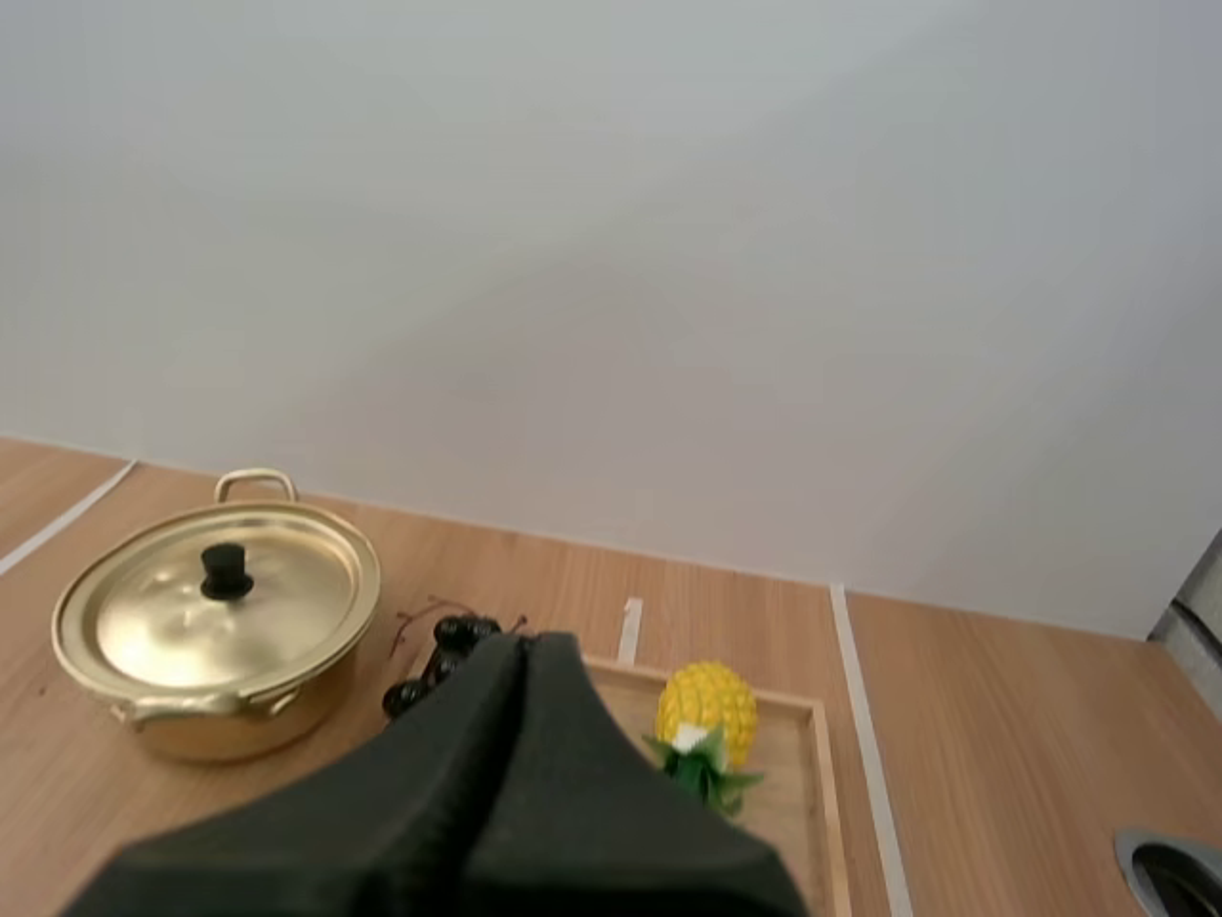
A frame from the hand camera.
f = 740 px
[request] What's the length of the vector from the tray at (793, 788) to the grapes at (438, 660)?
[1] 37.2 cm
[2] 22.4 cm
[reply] [2] 22.4 cm
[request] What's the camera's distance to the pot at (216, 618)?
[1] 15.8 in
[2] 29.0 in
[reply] [1] 15.8 in
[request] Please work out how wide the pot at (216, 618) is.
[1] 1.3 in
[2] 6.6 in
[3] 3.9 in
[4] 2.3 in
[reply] [2] 6.6 in
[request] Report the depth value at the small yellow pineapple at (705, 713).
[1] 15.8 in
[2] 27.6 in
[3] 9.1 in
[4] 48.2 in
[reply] [1] 15.8 in
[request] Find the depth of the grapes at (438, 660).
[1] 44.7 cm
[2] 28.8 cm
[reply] [1] 44.7 cm
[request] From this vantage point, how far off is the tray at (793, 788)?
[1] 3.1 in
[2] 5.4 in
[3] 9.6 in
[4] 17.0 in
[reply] [4] 17.0 in
